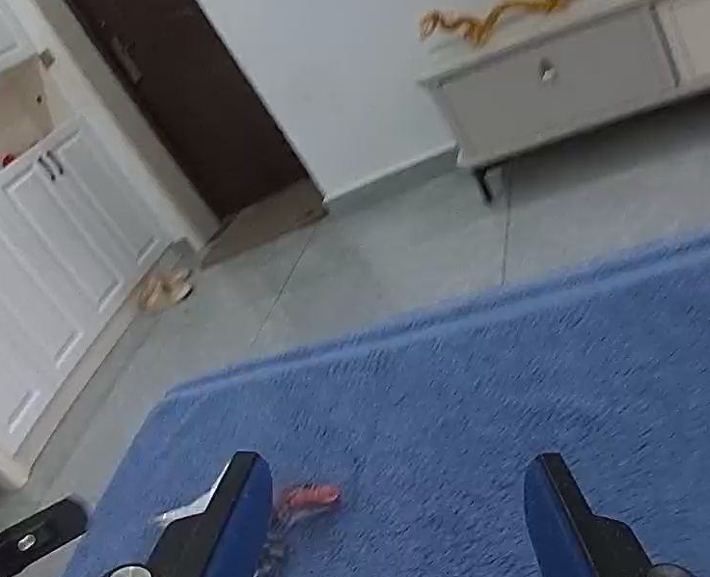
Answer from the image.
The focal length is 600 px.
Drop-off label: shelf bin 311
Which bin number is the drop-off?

Bin 311

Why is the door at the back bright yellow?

The door isn't yellow; it is dark brown.

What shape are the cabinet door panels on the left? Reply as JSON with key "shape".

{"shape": "rectangular"}

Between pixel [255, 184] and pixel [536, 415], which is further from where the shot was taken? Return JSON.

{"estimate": "pixel [255, 184]"}

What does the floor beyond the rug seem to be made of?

Grey tiles

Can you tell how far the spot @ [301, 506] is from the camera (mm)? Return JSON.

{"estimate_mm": 368}

